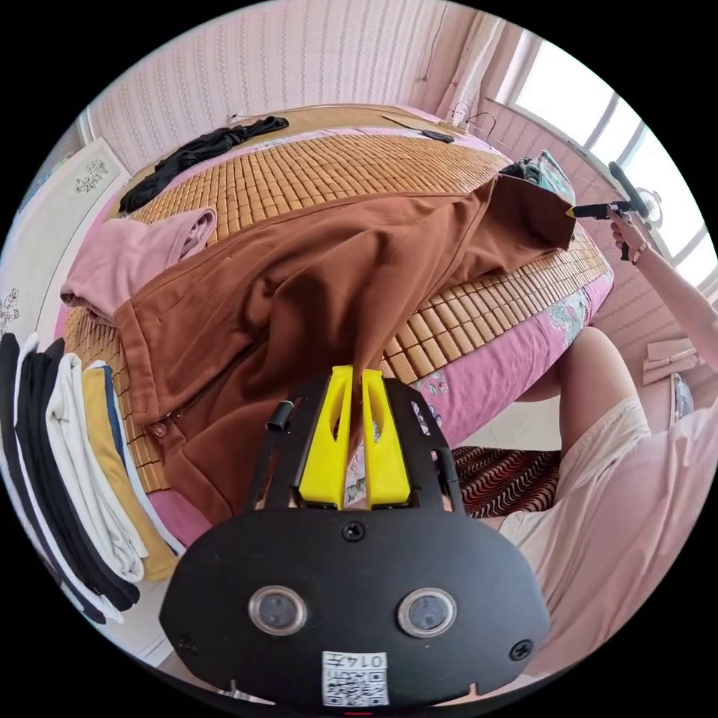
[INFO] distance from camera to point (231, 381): 8 inches
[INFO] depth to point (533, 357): 11 inches
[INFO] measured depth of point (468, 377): 10 inches
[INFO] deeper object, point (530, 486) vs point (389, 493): Point (530, 486)
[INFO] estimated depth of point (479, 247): 11 inches
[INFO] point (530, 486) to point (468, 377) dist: 11 inches
